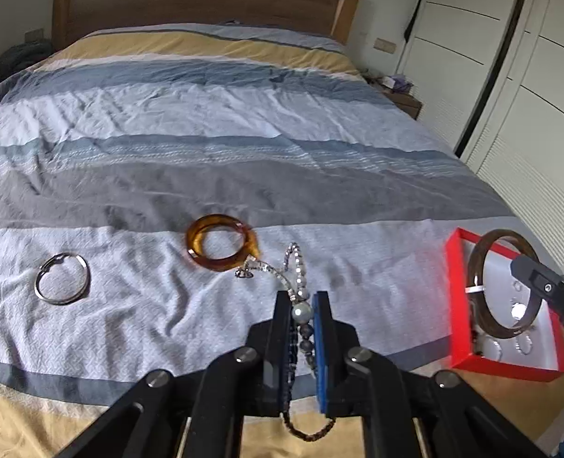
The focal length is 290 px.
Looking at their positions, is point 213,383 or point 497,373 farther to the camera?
point 497,373

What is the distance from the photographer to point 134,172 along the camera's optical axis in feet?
1.254

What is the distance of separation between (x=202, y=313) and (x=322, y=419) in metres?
0.144

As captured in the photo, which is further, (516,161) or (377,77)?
(377,77)

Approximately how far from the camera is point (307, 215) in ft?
1.232

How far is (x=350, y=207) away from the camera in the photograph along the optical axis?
0.404 m

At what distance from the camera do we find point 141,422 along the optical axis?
1.87 inches

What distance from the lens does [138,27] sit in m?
0.972

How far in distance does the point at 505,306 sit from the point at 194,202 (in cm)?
46.4

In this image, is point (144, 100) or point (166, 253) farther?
point (144, 100)

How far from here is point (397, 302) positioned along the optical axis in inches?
11.69

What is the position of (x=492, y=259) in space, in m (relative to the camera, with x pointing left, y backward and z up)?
(-0.333, -0.363, -0.050)

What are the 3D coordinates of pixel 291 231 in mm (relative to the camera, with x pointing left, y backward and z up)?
(-11, -349, -3)

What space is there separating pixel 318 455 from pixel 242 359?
178 mm

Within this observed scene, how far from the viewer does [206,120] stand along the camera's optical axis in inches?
21.96

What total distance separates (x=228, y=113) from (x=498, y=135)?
1.298 meters

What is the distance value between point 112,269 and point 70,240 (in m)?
0.077

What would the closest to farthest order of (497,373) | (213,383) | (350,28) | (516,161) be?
(213,383)
(497,373)
(516,161)
(350,28)

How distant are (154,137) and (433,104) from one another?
1.640 meters

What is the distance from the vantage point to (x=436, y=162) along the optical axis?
620 millimetres

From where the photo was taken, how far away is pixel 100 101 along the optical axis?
563 millimetres

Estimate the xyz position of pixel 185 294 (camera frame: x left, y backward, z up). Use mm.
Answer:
(95, -265, -64)

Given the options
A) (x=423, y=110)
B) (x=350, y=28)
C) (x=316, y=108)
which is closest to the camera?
(x=316, y=108)
